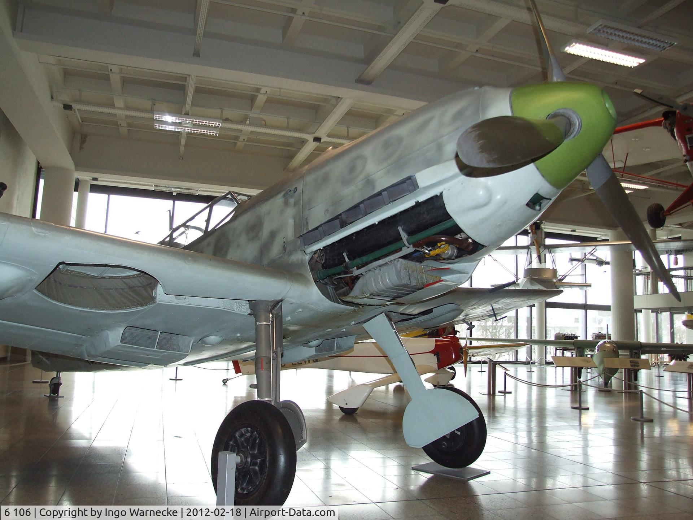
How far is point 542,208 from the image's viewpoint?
9.50 ft

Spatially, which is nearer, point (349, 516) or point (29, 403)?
point (349, 516)

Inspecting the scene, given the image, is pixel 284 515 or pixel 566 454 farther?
pixel 566 454

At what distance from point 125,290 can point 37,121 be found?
1094 cm

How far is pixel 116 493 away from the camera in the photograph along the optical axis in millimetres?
3637

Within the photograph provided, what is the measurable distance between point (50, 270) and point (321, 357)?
3.02m

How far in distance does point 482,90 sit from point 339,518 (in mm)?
2808

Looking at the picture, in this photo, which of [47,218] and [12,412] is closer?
[12,412]

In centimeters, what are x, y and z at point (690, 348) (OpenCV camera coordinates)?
(955, 245, 1386)

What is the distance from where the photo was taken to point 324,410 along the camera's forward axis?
856 cm

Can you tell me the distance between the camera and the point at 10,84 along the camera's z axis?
10242 millimetres

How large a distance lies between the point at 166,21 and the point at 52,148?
20.9 feet

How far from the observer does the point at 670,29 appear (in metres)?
9.34

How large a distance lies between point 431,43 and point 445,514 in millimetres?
9429

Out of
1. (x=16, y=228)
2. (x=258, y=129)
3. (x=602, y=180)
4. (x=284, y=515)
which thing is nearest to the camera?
(x=16, y=228)

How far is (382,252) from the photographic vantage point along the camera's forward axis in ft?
10.3

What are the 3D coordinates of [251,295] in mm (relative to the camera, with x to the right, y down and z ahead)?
(-642, 241, 3383)

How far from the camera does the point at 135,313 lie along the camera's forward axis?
11.7 feet

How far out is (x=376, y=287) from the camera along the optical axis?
334cm

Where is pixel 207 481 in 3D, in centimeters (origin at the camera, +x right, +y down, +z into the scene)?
(-112, 179, 404)

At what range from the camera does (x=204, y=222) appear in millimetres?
4926

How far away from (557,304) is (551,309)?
17.8 inches

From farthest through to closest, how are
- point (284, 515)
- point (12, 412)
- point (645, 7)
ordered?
point (645, 7) > point (12, 412) > point (284, 515)
